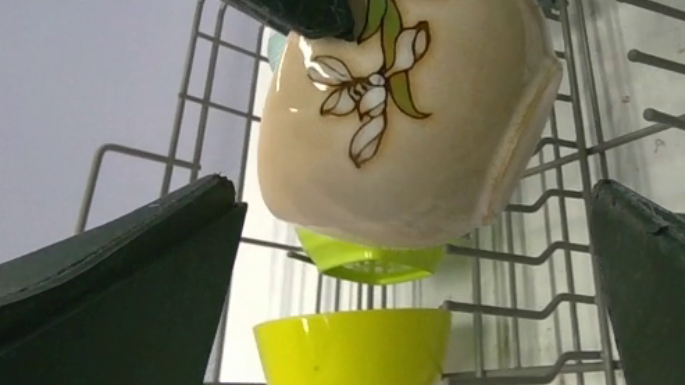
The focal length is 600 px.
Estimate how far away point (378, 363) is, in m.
0.298
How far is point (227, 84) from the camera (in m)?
0.784
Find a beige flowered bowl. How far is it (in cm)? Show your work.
Pixel: (407, 110)
Endpoints: (293, 34), (527, 160)
Size in pixels = sqrt((527 - 293)^2 + (160 - 34)^2) = 266 px
Physical size ≈ 7.5 cm
Depth = focal length * physical size / size in pixels = 600 * 7.5 / 266 = 16.9 cm
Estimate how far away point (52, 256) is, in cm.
9.2
